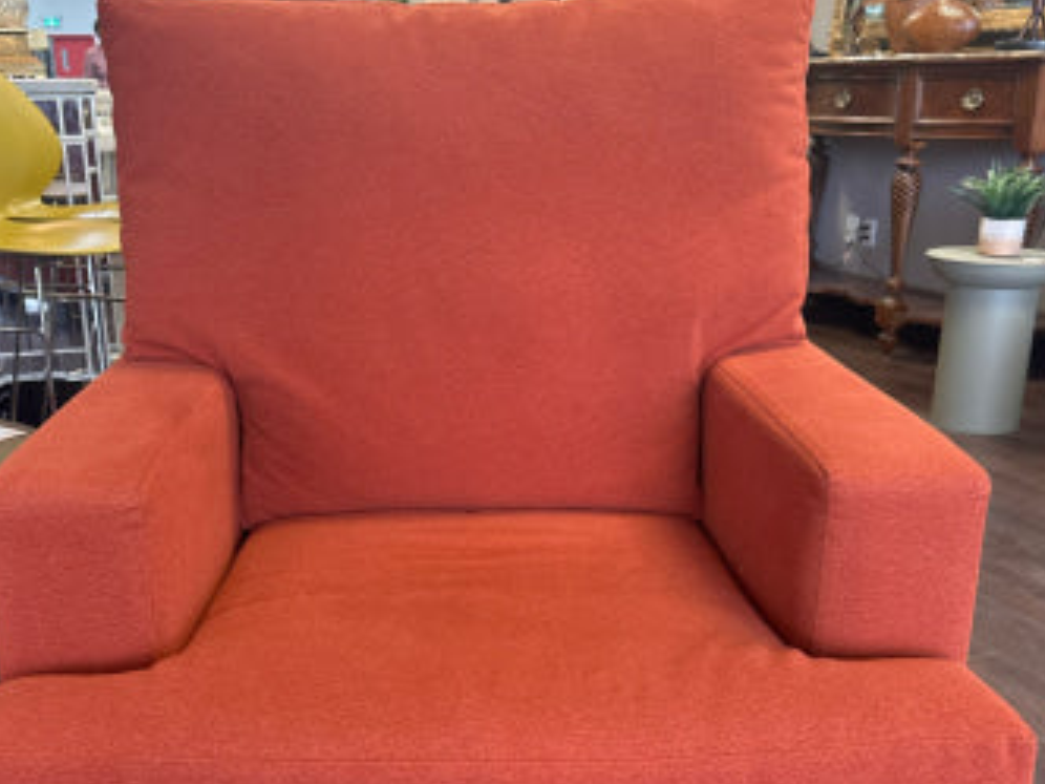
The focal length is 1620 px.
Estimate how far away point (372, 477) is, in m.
1.577
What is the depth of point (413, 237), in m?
1.555
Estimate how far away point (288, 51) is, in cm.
155.3
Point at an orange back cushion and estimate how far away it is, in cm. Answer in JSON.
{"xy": [467, 231], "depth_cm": 155.7}
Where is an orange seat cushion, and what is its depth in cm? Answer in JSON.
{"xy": [476, 728], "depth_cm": 113.8}
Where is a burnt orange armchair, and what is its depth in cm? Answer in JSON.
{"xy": [476, 624], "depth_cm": 129.1}
